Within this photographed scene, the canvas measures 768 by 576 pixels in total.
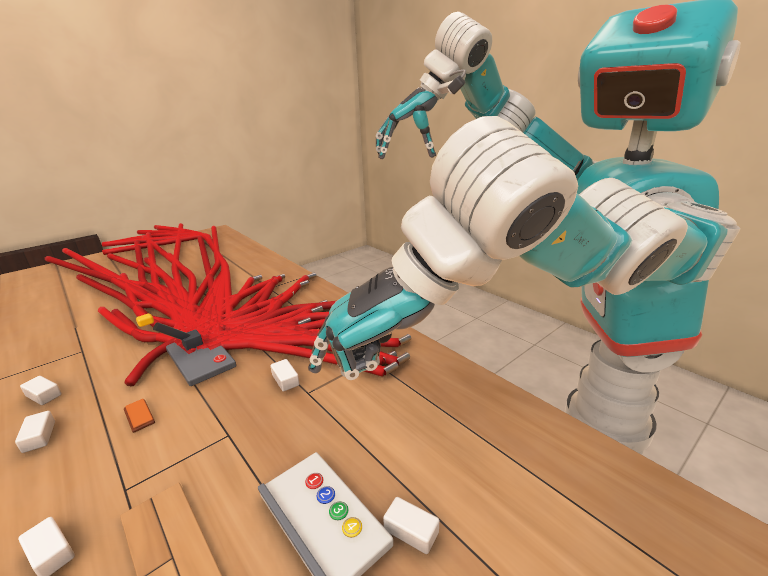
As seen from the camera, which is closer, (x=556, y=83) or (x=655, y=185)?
(x=655, y=185)

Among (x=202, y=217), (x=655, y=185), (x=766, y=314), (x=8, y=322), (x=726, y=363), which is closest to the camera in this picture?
(x=655, y=185)

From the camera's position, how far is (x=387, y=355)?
2.117 feet

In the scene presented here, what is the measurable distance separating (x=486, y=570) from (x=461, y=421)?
0.18 metres

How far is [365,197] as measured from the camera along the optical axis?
10.225 feet

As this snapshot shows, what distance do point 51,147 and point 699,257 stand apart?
7.980 feet

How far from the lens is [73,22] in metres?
1.77

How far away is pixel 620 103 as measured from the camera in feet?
1.72

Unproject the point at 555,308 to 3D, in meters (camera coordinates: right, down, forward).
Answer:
(0.921, 0.110, 2.148)

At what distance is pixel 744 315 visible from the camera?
5.034ft

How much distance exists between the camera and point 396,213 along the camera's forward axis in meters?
2.90

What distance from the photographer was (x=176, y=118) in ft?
7.01

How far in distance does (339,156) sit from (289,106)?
0.49 meters

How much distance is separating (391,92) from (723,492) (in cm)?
251.4

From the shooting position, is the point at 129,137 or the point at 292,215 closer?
the point at 129,137

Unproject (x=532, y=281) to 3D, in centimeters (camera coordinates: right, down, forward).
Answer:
(81.9, -3.6, 220.5)

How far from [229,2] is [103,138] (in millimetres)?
974

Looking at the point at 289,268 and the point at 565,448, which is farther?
the point at 289,268

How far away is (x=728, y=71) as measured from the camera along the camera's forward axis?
46.1cm

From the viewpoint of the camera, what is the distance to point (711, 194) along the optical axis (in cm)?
54.4

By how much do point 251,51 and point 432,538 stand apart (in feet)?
8.50

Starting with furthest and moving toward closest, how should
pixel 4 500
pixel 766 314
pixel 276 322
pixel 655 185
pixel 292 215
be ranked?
pixel 292 215, pixel 766 314, pixel 276 322, pixel 655 185, pixel 4 500

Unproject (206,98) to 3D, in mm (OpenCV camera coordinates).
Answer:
(-976, -1042, 2199)
